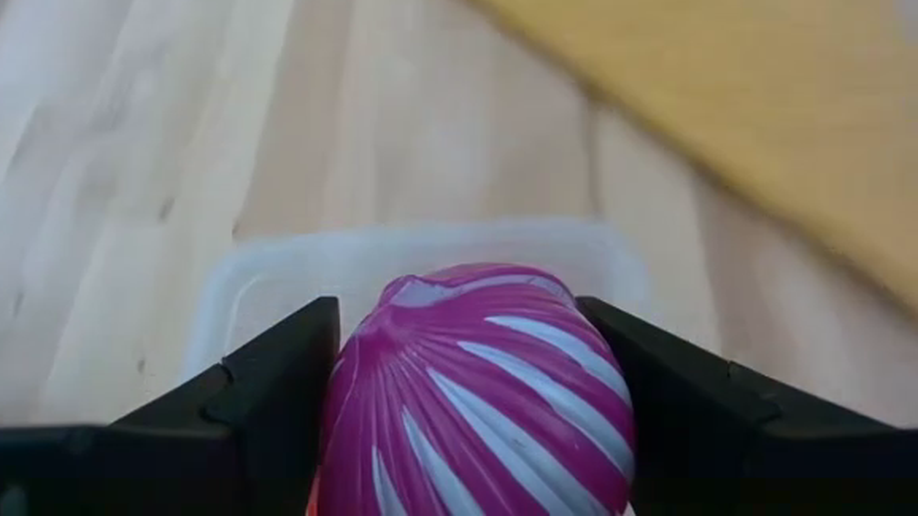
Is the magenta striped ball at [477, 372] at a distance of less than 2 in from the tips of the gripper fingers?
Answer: Yes.
